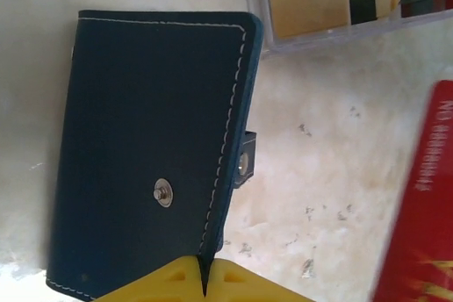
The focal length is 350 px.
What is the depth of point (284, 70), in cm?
20.1
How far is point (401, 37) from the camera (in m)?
0.268
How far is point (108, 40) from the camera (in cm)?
11.4
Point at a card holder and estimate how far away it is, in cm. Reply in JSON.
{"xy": [156, 144], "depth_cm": 10.5}
